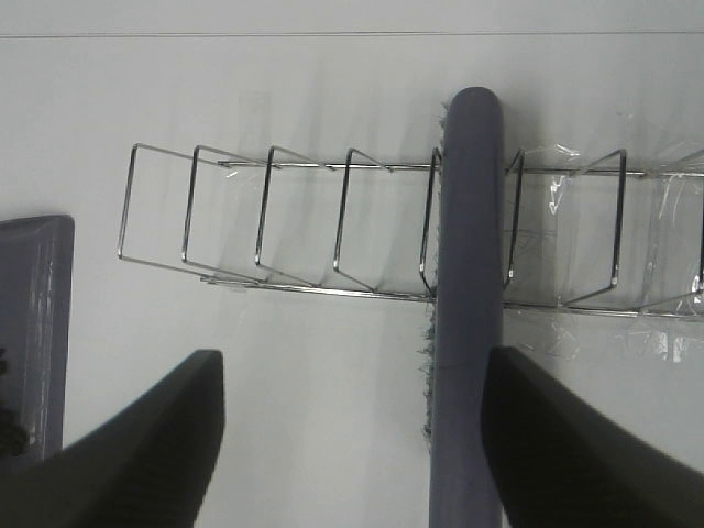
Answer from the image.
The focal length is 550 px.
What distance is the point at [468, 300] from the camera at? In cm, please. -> Around 24 cm
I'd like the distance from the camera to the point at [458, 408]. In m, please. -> Around 0.23 m
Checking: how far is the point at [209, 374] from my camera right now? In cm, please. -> Around 11 cm
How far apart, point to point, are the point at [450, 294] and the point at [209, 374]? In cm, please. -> Around 16 cm
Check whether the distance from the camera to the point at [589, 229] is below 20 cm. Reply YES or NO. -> NO
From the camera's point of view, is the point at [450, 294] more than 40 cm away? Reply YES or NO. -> NO
